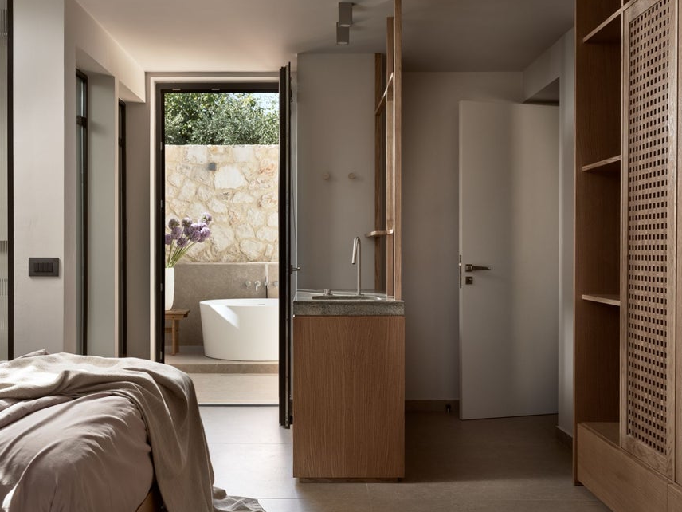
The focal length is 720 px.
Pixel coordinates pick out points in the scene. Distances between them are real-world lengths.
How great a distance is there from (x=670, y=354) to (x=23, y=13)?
3.32m

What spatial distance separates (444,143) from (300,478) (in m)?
2.63

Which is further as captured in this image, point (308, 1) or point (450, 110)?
point (450, 110)

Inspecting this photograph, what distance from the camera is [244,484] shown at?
3.36m

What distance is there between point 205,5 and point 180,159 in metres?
4.42

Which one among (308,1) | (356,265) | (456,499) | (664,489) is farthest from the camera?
(356,265)

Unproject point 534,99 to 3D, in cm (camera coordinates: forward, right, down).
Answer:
(495, 133, -108)

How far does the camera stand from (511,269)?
15.8 feet

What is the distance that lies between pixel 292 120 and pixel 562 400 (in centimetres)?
253

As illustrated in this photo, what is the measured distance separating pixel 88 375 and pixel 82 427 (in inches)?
16.2

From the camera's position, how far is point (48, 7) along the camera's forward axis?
362cm

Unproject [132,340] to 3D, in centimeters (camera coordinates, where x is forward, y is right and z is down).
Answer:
(531, -152, 62)

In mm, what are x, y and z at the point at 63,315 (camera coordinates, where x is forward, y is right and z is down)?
(3594, -1373, 294)

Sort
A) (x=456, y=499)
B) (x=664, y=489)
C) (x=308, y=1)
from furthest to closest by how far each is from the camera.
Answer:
(x=308, y=1) → (x=456, y=499) → (x=664, y=489)

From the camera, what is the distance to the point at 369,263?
4798 millimetres

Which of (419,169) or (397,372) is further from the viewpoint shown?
(419,169)

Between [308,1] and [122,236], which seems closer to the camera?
[308,1]

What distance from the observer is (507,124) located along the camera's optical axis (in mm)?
4805

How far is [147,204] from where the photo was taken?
527cm

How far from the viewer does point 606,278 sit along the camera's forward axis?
3.29m

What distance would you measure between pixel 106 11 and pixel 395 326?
232 centimetres

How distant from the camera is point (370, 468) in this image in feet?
11.2

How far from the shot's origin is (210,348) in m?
7.07
